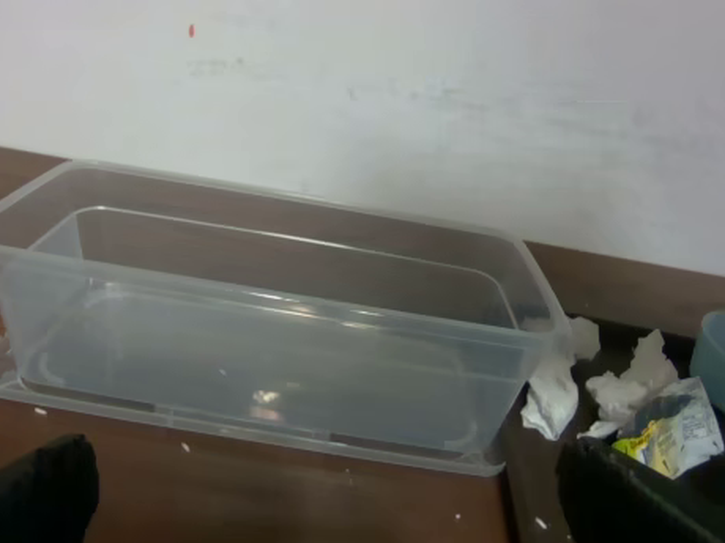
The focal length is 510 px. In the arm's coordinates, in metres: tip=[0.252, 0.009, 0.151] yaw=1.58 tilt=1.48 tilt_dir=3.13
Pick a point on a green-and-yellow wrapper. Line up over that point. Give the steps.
Green-and-yellow wrapper: pixel (664, 433)
Going straight down, the gripper lands: below the image
Gap right in the image ≈ 0.224 m
Gap up in the image ≈ 0.148 m
Image right, in the arm's axes = (cos(yaw), sin(yaw)) = (cos(1.58), sin(1.58)) = (-0.009, 1.000)
Image up, in the arm's axes = (-sin(yaw), cos(yaw)) = (-1.000, -0.009)
Move = gap right × image right + gap up × image up = 0.224 × (-0.009, 1.000) + 0.148 × (-1.000, -0.009) = (-0.150, 0.223) m
Target = tip + move = (0.252, 0.009) + (-0.150, 0.223) = (0.102, 0.232) m
Length of the move = √((-0.150)² + 0.223²) = 0.269 m
Lined up to begin with (within 0.02 m)? 0.269 ≥ 0.02, so no
